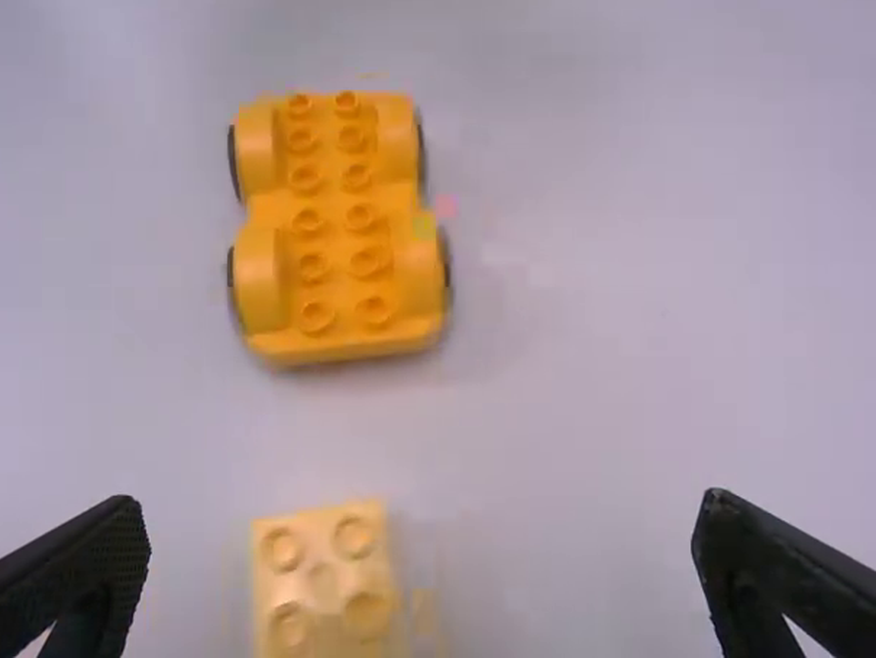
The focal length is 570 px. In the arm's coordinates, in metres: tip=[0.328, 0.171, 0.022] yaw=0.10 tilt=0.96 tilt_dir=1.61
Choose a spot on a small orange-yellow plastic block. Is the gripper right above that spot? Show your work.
Small orange-yellow plastic block: pixel (323, 589)
Spot straight below the gripper: (400, 562)
Offset right in the picture: about -0.018 m
Offset up in the picture: about -0.007 m
Picture right, in the arm's axes = (cos(yaw), sin(yaw)) = (cos(0.10), sin(0.10)) = (0.995, 0.100)
Picture up, in the arm's axes = (-sin(yaw), cos(yaw)) = (-0.100, 0.995)
Move = offset right * picture right + offset up * picture up = -0.018 * (0.995, 0.100) + (-0.007) * (-0.100, 0.995) = (-0.017, -0.009) m
Target = tip + move = (0.328, 0.171) + (-0.017, -0.009) = (0.311, 0.162) m
Distance to move = sqrt((-0.017)^2 + (-0.009)^2) = 0.019 m
Lined up (within 0.02 m)? 0.019 < 0.02, so yes
